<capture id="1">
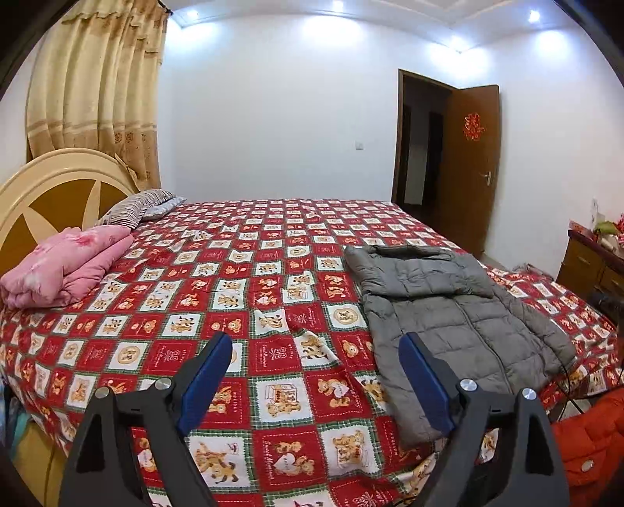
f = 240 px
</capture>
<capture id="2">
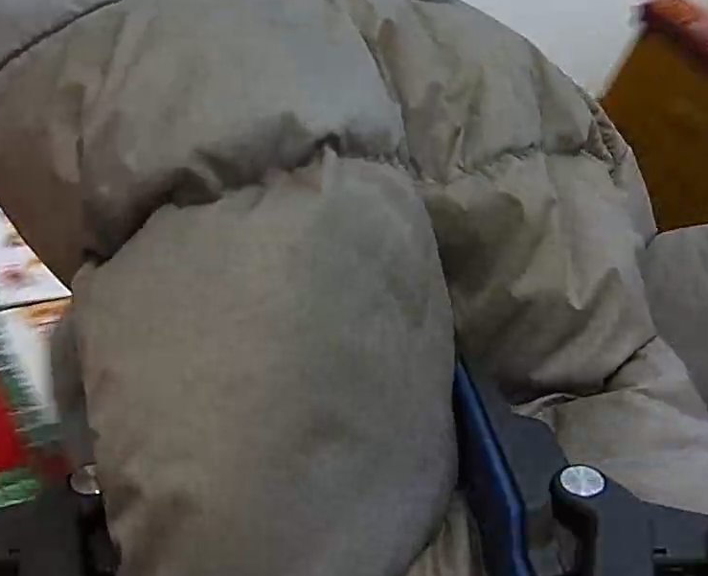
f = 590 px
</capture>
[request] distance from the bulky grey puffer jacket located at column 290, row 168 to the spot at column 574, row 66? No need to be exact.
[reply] Around 1709 millimeters.
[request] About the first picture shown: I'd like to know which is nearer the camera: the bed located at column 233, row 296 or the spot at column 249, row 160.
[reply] The bed located at column 233, row 296.
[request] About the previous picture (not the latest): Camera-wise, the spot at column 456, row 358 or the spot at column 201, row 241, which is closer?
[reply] The spot at column 456, row 358.
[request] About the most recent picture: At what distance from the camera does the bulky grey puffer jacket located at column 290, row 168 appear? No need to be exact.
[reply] Around 102 millimeters.
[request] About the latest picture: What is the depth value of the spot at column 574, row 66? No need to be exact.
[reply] Around 1557 millimeters.
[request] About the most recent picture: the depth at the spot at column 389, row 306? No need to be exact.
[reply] Around 100 millimeters.
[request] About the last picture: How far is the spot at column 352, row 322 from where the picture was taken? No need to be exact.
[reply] Around 95 millimeters.
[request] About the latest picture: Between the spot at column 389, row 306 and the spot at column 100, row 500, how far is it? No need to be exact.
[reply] Around 57 millimeters.
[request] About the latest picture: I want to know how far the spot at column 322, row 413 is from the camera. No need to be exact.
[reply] Around 88 millimeters.
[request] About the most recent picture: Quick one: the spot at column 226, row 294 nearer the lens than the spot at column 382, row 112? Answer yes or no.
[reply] Yes.
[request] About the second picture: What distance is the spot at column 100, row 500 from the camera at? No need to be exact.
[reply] Around 82 millimeters.
